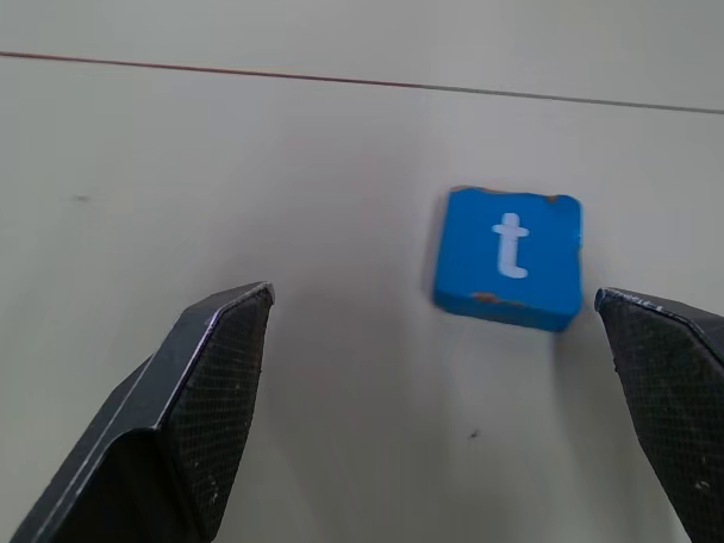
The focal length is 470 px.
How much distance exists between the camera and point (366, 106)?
0.470 feet

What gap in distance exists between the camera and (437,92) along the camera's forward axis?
0.479ft

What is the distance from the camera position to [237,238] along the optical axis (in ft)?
0.384

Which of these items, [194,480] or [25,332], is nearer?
[194,480]

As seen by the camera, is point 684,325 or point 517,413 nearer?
point 684,325

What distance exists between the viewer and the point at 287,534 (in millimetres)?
83

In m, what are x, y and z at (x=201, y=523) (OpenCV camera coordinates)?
(-0.022, 0.035, 0.065)

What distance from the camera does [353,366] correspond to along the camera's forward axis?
101 millimetres

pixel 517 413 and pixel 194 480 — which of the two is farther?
pixel 517 413

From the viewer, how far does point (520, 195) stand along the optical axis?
0.116 m

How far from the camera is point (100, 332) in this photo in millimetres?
104

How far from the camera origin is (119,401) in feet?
0.197

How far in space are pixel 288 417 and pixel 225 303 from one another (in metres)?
0.029

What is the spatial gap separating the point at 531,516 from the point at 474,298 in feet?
0.142

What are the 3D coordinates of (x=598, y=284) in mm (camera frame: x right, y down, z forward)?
(56, 3, 112)

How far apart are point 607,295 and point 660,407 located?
2.4 cm

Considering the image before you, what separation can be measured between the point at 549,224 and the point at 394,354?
0.048 metres

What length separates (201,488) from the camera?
0.065m

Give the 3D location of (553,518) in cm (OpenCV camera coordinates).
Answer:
(3.5, 4.6, 8.7)

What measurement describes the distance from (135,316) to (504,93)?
0.402ft

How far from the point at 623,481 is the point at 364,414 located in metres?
0.051
